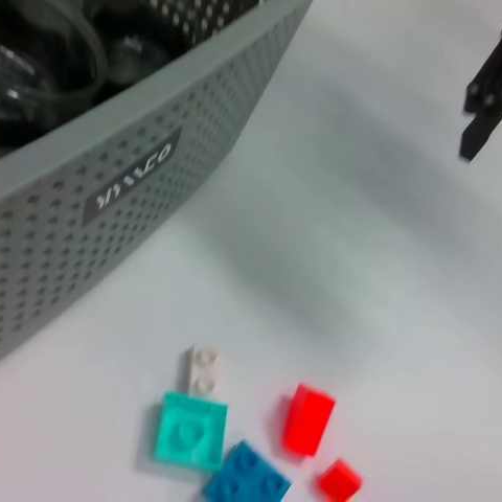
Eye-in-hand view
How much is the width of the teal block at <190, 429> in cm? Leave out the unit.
3.2
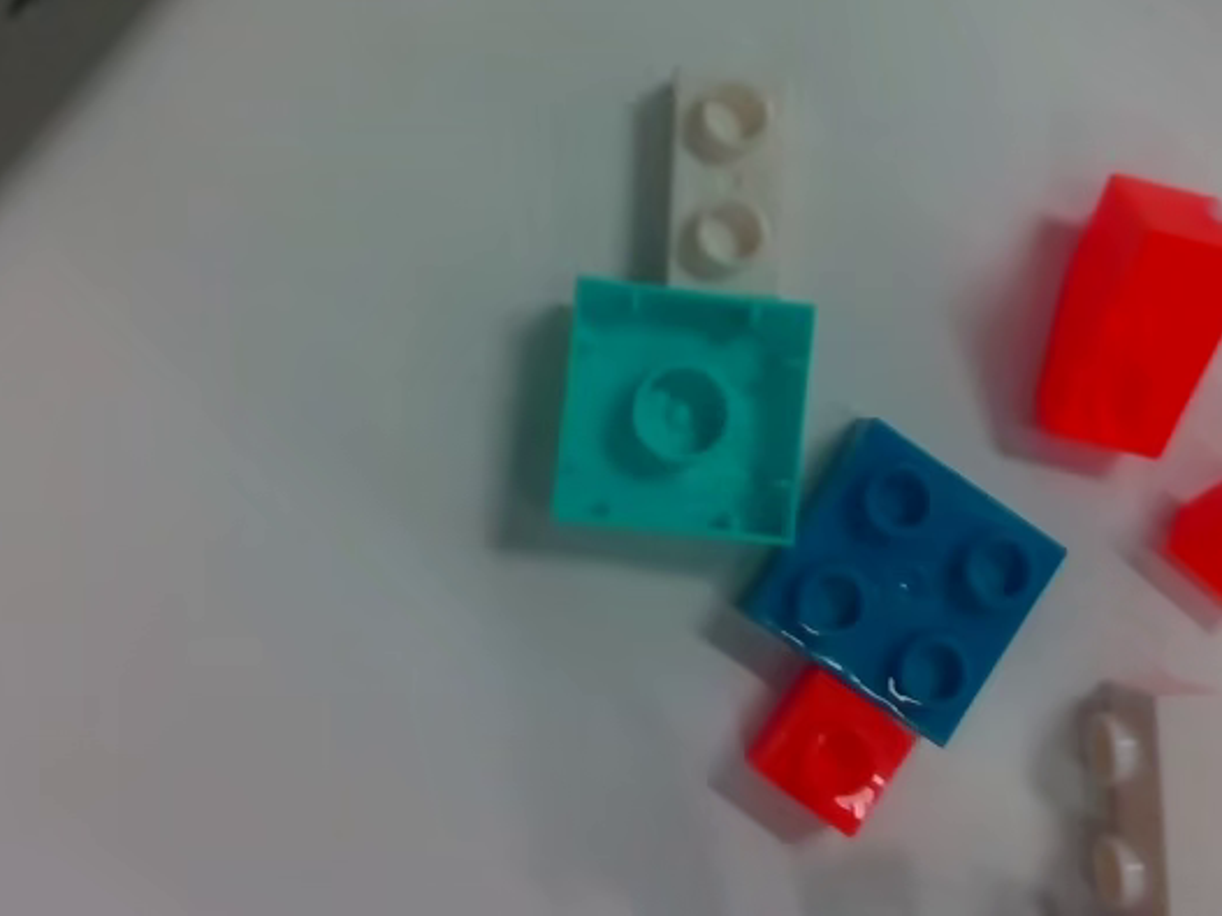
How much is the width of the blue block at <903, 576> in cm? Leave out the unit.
3.2
